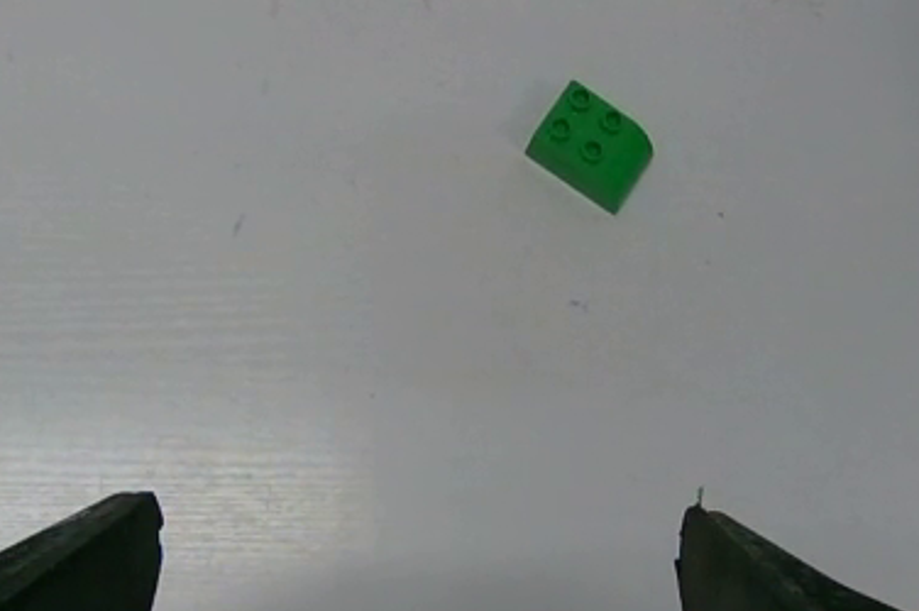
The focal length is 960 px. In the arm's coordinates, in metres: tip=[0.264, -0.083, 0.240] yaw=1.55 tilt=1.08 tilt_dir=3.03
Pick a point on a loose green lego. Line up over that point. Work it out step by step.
Loose green lego: pixel (592, 147)
Going straight down, the gripper lands at: (345, 571)
Gap right in the picture ≈ 0.094 m
Gap up in the picture ≈ 0.171 m
Picture right, in the arm's axes = (cos(yaw), sin(yaw)) = (cos(1.55), sin(1.55)) = (0.021, 1.000)
Picture up, in the arm's axes = (-sin(yaw), cos(yaw)) = (-1.000, 0.021)
Move = gap right × picture right + gap up × picture up = 0.094 × (0.021, 1.000) + 0.171 × (-1.000, 0.021) = (-0.169, 0.098) m
Goal = tip + move = (0.264, -0.083) + (-0.169, 0.098) = (0.095, 0.015) m
Length of the move = √((-0.169)² + 0.098²) = 0.195 m
Lined up before the move (within 0.02 m)? 0.195 ≥ 0.02, so no
